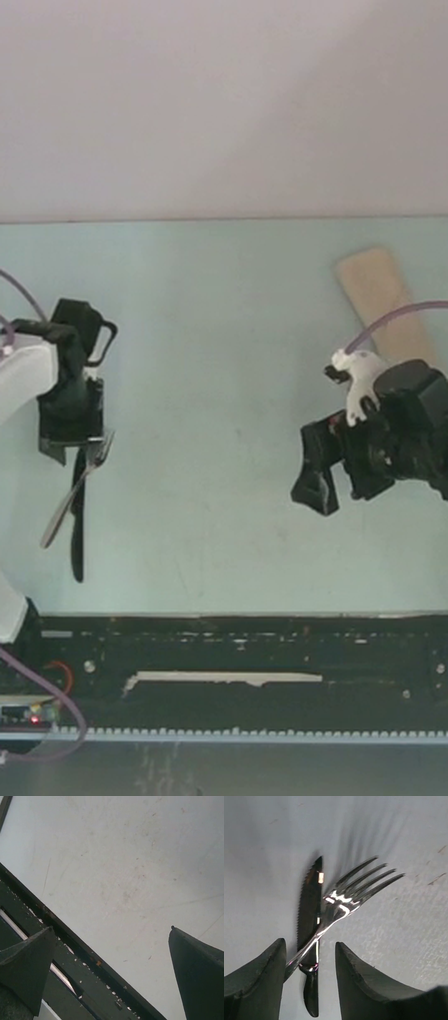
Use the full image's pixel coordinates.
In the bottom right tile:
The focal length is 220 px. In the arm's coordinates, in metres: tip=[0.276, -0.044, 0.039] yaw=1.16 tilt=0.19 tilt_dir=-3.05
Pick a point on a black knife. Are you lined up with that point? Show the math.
Black knife: pixel (308, 906)
Where the gripper would land: (312, 919)
Offset right in the picture ~ -0.003 m
Offset up in the picture ~ 0.012 m
Picture right, in the arm's axes = (cos(yaw), sin(yaw)) = (cos(1.16), sin(1.16)) = (0.399, 0.917)
Picture up, in the arm's axes = (-sin(yaw), cos(yaw)) = (-0.917, 0.399)
Move = offset right * picture right + offset up * picture up = -0.003 * (0.399, 0.917) + 0.012 * (-0.917, 0.399) = (-0.012, 0.002) m
New position = tip + move = (0.276, -0.044) + (-0.012, 0.002) = (0.264, -0.042) m
Distance to move = sqrt((-0.012)**2 + 0.002**2) = 0.012 m
Lined up (within 0.02 m)? 0.012 < 0.02, so yes
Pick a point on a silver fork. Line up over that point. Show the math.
Silver fork: pixel (344, 901)
Where the gripper would land: (312, 919)
Offset right in the picture ~ 0.023 m
Offset up in the picture ~ 0.018 m
Picture right, in the arm's axes = (cos(yaw), sin(yaw)) = (cos(1.16), sin(1.16)) = (0.399, 0.917)
Picture up, in the arm's axes = (-sin(yaw), cos(yaw)) = (-0.917, 0.399)
Move = offset right * picture right + offset up * picture up = 0.023 * (0.399, 0.917) + 0.018 * (-0.917, 0.399) = (-0.007, 0.028) m
New position = tip + move = (0.276, -0.044) + (-0.007, 0.028) = (0.269, -0.016) m
Distance to move = sqrt((-0.007)**2 + 0.028**2) = 0.029 m
Lined up to begin with (within 0.02 m)? 0.029 >= 0.02, so no
